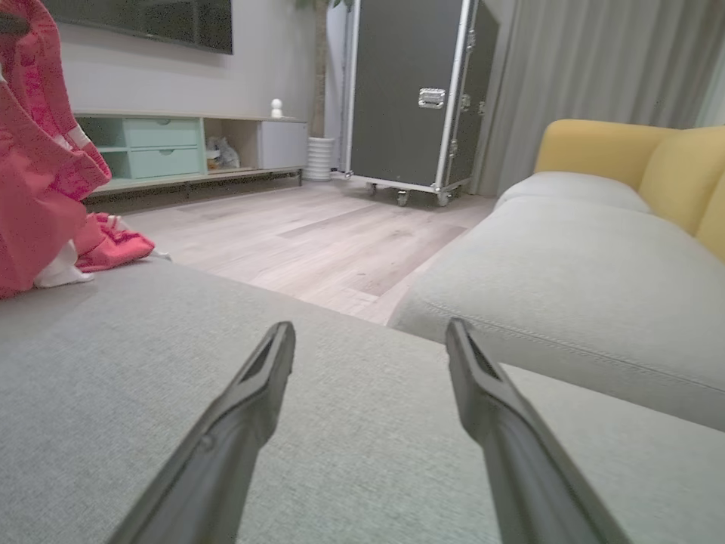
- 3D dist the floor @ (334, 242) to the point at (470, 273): 129.9 centimeters
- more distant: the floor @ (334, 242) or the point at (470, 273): the floor @ (334, 242)
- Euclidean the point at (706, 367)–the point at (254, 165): 271.5 centimeters
